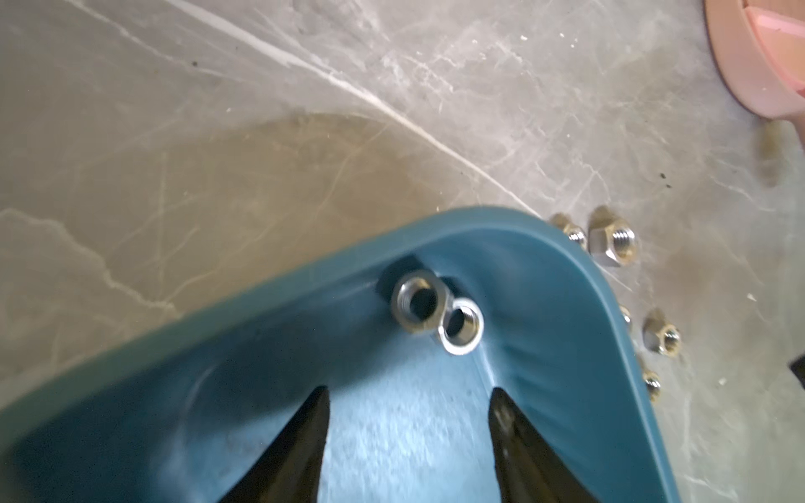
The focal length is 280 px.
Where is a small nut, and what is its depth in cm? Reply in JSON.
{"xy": [660, 334], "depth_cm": 17.2}
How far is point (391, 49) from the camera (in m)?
0.136
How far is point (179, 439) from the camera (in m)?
0.101
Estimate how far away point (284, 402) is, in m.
0.113
